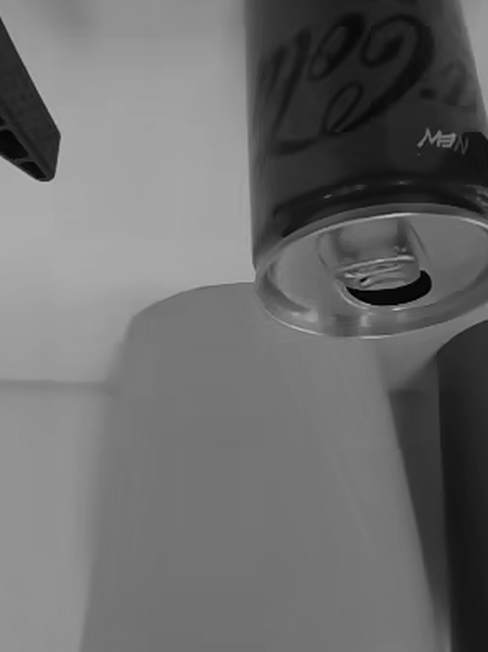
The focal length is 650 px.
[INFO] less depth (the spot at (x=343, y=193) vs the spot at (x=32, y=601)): spot at (x=343, y=193)
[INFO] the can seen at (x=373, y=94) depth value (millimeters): 116
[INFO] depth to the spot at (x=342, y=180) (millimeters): 111
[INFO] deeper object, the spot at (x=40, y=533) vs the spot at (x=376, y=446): spot at (x=40, y=533)
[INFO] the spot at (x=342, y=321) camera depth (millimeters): 150
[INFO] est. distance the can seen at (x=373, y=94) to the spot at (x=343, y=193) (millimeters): 21
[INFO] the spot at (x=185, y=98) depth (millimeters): 223
